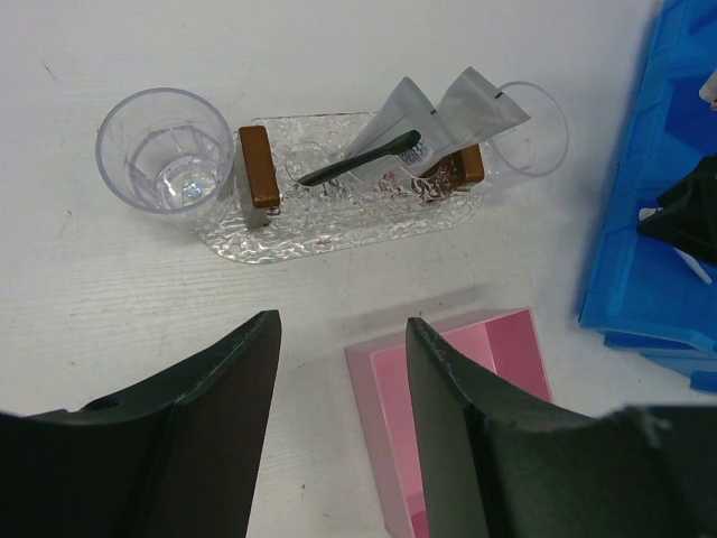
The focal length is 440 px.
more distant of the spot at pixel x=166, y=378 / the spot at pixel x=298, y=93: the spot at pixel x=298, y=93
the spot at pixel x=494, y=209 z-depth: 459 millimetres
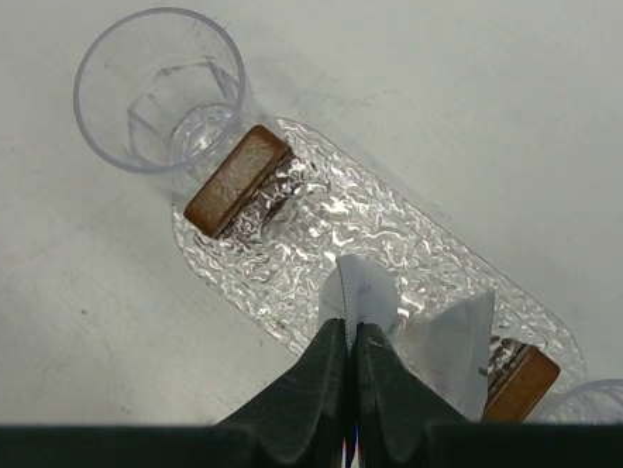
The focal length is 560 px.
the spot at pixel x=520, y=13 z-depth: 356 millimetres
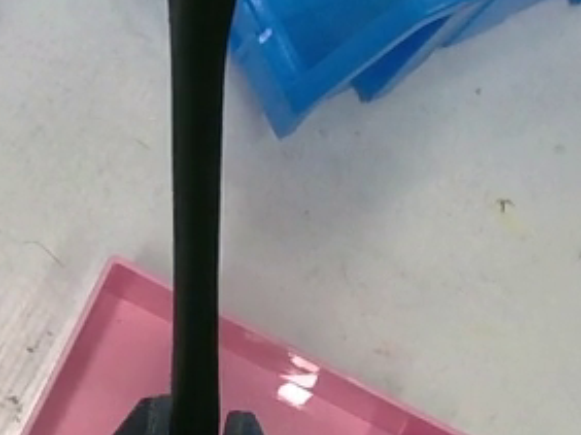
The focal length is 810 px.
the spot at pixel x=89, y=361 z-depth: 354 millimetres
